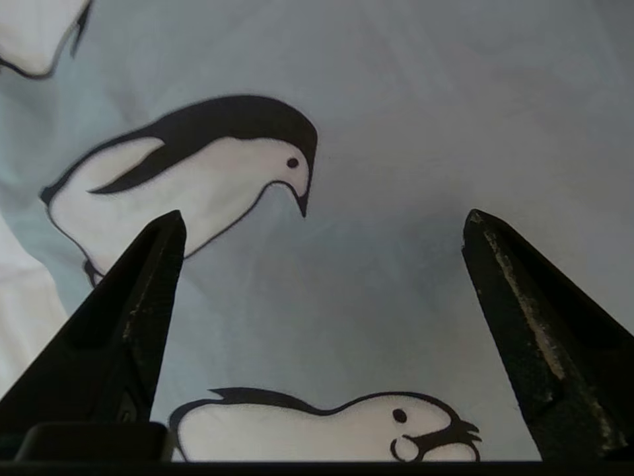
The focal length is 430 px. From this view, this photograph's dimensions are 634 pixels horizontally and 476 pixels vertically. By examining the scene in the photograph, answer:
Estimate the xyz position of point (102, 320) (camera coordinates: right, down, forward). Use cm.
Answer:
(-4.3, 1.7, 8.3)

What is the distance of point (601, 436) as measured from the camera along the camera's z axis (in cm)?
6.7

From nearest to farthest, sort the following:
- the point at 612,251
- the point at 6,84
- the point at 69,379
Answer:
the point at 69,379
the point at 612,251
the point at 6,84

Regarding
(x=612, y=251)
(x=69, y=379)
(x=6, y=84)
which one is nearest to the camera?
(x=69, y=379)

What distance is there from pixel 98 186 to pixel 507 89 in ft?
0.53

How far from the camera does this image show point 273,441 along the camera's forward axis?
0.523 ft

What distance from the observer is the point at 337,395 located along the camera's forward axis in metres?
0.15

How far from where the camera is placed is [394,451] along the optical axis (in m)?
0.15

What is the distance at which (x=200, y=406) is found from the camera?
0.17m

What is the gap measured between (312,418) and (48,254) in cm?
14.1

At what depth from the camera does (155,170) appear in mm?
166

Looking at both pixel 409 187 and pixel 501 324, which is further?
pixel 409 187

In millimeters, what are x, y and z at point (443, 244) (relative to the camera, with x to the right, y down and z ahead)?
(42, 2, 145)

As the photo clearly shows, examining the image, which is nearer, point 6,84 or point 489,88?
point 489,88

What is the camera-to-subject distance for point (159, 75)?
16.6 cm

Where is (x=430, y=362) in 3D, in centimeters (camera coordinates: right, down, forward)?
(3.9, 4.3, 14.9)

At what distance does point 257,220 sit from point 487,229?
77 mm

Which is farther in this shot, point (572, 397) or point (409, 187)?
point (409, 187)

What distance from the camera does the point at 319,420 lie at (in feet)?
0.51

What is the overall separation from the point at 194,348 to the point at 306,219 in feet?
0.23

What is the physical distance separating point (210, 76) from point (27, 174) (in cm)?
10.5

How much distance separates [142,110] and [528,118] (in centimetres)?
14.3

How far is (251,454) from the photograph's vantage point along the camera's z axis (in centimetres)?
16.3
